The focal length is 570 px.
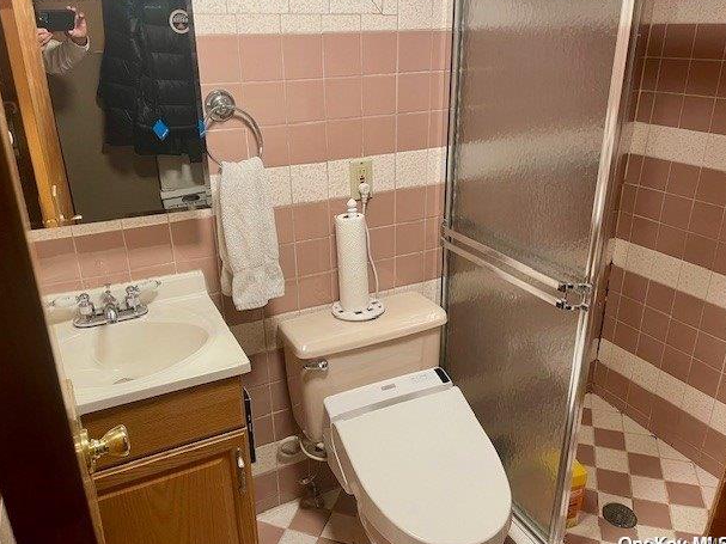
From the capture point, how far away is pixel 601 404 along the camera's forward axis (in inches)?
96.1

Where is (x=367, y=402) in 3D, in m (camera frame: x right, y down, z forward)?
(0.01, 0.37, 1.61)

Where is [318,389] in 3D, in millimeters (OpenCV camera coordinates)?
(-126, 333, 1629)

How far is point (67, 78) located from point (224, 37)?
0.37m

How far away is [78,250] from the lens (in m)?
1.41

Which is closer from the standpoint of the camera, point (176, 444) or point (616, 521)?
point (176, 444)

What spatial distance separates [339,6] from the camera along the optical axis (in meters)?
1.51

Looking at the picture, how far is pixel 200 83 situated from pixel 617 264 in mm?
1703

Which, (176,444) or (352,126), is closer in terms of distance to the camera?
(176,444)

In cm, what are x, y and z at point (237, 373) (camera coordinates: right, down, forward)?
(-27, 22, 124)

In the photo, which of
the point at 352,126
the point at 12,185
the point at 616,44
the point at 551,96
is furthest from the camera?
the point at 352,126

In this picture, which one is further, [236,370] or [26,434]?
[236,370]

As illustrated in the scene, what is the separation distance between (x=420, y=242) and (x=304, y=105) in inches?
23.2

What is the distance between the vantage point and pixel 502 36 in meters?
1.50

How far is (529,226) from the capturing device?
1.52 m

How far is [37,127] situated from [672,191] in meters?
1.95

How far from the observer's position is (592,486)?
203 cm

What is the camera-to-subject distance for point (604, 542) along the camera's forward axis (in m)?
1.80

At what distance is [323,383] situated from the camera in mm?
1627

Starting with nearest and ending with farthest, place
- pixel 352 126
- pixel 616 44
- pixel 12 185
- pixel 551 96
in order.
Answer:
1. pixel 12 185
2. pixel 616 44
3. pixel 551 96
4. pixel 352 126

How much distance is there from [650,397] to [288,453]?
1412 millimetres

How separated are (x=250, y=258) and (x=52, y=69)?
62 cm

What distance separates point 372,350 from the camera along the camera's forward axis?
5.45 ft
